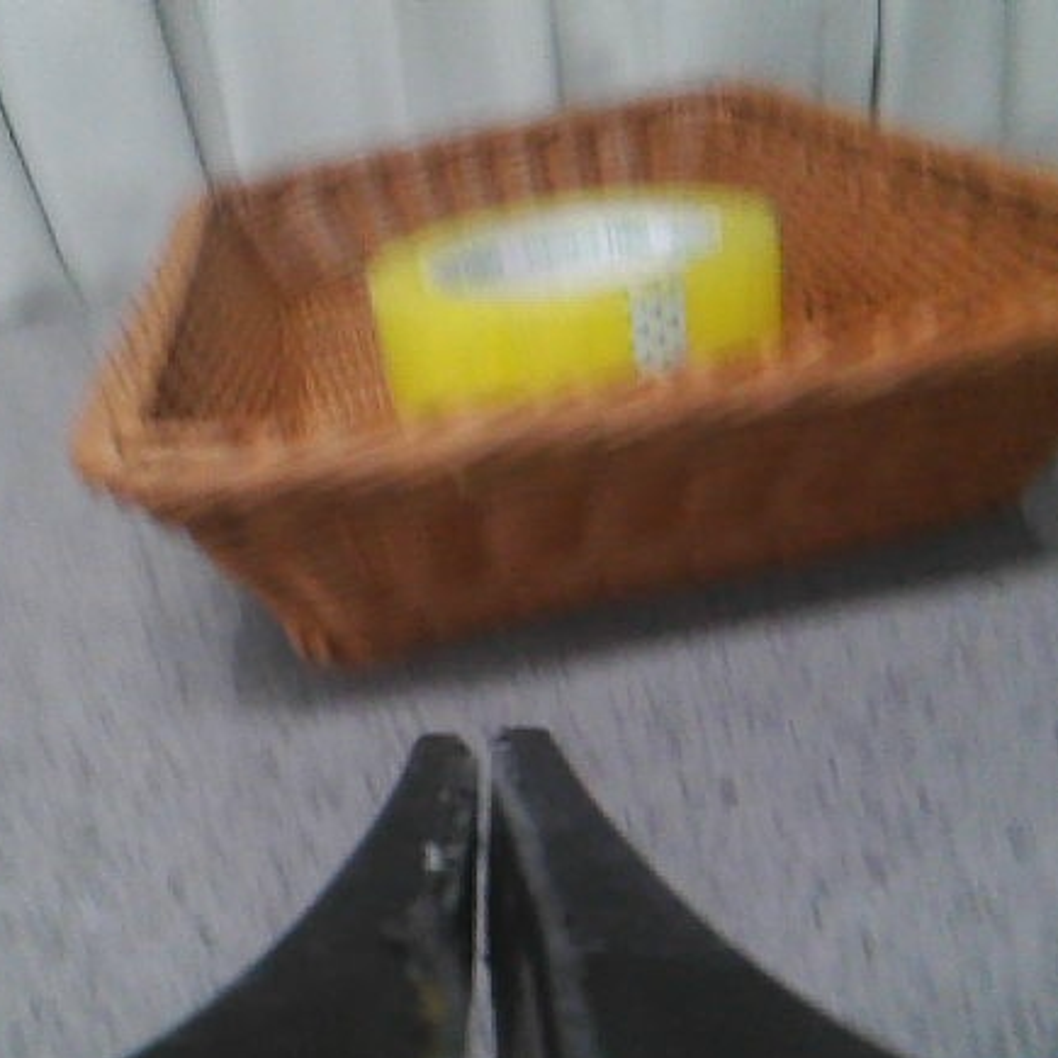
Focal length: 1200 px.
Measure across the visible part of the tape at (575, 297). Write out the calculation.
True size ≈ 10.7 cm
Edges: (377, 335), (782, 250)
Size in the image = √((782 - 377)² + (335 - 250)²) = 414 px
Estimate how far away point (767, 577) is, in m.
0.278
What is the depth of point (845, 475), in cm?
24.9
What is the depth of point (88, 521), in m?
0.367
